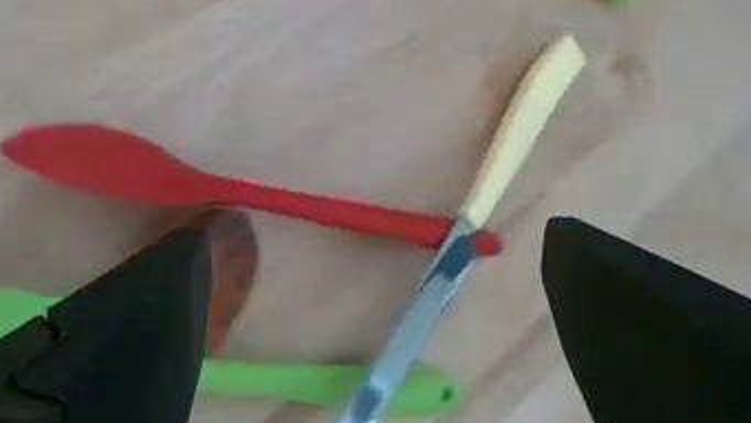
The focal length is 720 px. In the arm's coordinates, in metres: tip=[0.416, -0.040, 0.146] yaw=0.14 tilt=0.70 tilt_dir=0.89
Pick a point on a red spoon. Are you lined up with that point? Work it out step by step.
Red spoon: at (190, 181)
Spot straight below the gripper: (103, 220)
Error right in the image ≈ 0.026 m
Error up in the image ≈ 0.012 m
Image right, in the arm's axes = (cos(yaw), sin(yaw)) = (cos(0.14), sin(0.14)) = (0.990, 0.140)
Image up, in the arm's axes = (-sin(yaw), cos(yaw)) = (-0.140, 0.990)
Move = error right × image right + error up × image up = 0.026 × (0.990, 0.140) + 0.012 × (-0.140, 0.990) = (0.024, 0.016) m
New position = tip + move = (0.416, -0.040) + (0.024, 0.016) = (0.440, -0.024) m
Length of the move = √(0.024² + 0.016²) = 0.029 m
Lined up (within 0.02 m)? 0.029 ≥ 0.02, so no
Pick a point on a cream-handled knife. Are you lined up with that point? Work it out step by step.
Cream-handled knife: at (479, 212)
Spot straight below the gripper: (103, 220)
Error right in the image ≈ 0.143 m
Error up in the image ≈ 0.000 m
Image right, in the arm's axes = (cos(yaw), sin(yaw)) = (cos(0.14), sin(0.14)) = (0.990, 0.140)
Image up, in the arm's axes = (-sin(yaw), cos(yaw)) = (-0.140, 0.990)
Move = error right × image right + error up × image up = 0.143 × (0.990, 0.140) + 0.000 × (-0.140, 0.990) = (0.142, 0.020) m
New position = tip + move = (0.416, -0.040) + (0.142, 0.020) = (0.558, -0.020) m
Length of the move = √(0.142² + 0.020²) = 0.143 m
Lined up (within 0.02 m)? 0.143 ≥ 0.02, so no
